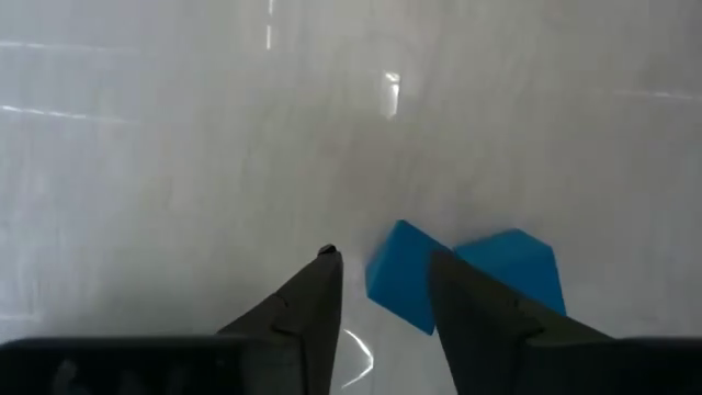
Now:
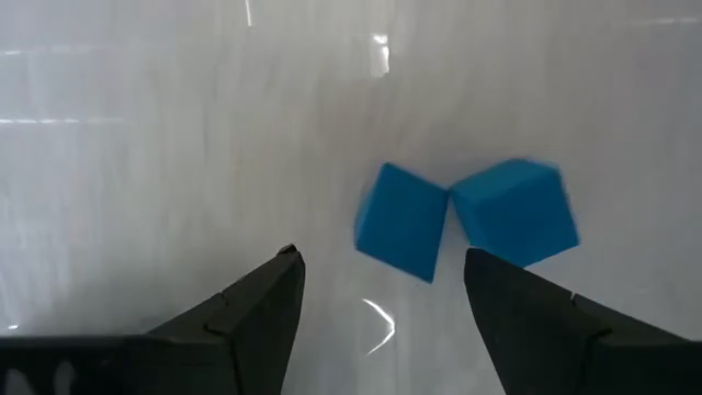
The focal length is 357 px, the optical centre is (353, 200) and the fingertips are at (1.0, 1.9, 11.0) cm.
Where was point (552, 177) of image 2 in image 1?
[546, 252]
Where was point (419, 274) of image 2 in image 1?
[419, 326]
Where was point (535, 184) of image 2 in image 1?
[530, 257]
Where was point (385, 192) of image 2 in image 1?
[398, 246]
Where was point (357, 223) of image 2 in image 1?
[369, 272]
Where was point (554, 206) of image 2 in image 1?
[546, 279]
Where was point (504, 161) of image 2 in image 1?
[503, 231]
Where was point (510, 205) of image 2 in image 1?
[506, 273]
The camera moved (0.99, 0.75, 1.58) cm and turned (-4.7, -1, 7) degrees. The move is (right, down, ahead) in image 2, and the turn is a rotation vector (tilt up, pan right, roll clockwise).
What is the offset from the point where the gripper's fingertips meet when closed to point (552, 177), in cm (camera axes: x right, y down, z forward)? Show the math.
Same point in image 1: (546, 252)
Lens distortion: small
Without the rotation = (546, 252) rotated by (4.7, 1, -7) degrees = (556, 199)
Shift in y = 199 - 177 = 22 px
Pixels from centre = 199 - 200 = -1 px
Depth = (focal length · move down - pixels from centre · move ahead) / shift = (357 · 0.75 - (-1) · 1.58) / 22 = (267.75 - (-1.58)) / 22 = 269.33 / 22 = 12.2 cm
Right of the camera = (x - centre x) · depth / focal length = (552 - 353) · 12.2 / 357 = 6.8 cm
Down from the camera = (y - centre y) · depth / focal length = (177 - 200) · 12.2 / 357 = -0.8 cm
From the fingertips = (right, down, depth) - fingertips = (6.8, -0.8, 12.2) - (1.0, 1.9, 11.0) = (5.8, -2.7, 1.2) cm
Between the fingers? no
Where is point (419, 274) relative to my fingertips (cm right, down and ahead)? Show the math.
Same point in image 1: (419, 326)
Lens distortion: small
Without the rotation = (419, 326) rotated by (4.7, 1, -7) degrees = (437, 285)
Shift in x = 437 - 419 = 18 px
Pixels from centre = 437 - 353 = 84 px
Depth = (focal length · move right - pixels from centre · move ahead) / shift = (357 · 0.99 - 84 · 1.58) / 18 = (353.43 - 132.72) / 18 = 220.71 / 18 = 12.3 cm
Right of the camera = (x - centre x) · depth / focal length = (419 - 353) · 12.3 / 357 = 2.3 cm
Down from the camera = (y - centre y) · depth / focal length = (274 - 200) · 12.3 / 357 = 2.5 cm
From the fingertips = (right, down, depth) - fingertips = (2.3, 2.5, 12.3) - (1.0, 1.9, 11.0) = (1.3, 0.6, 1.3) cm
Between the fingers? maybe
